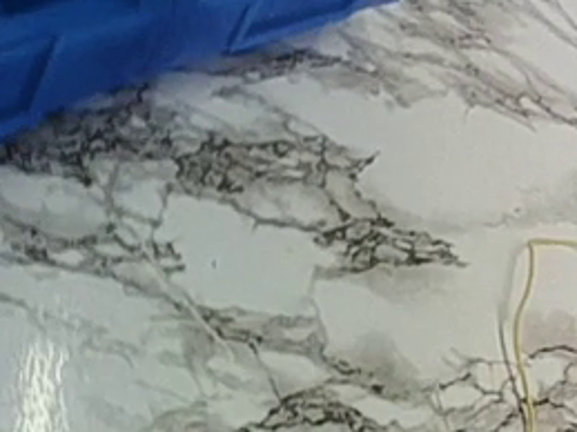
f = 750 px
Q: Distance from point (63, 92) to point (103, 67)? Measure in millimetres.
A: 14 mm
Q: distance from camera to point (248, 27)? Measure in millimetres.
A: 267 mm
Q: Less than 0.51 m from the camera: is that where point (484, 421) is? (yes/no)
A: Yes
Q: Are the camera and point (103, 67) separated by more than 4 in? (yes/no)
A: Yes
